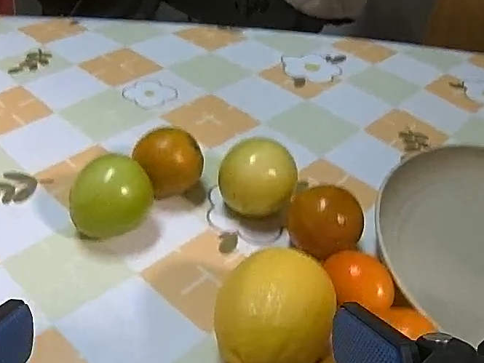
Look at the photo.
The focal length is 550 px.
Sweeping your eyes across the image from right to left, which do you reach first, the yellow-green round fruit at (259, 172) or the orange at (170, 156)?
the yellow-green round fruit
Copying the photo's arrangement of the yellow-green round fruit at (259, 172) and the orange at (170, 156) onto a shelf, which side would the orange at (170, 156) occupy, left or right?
left
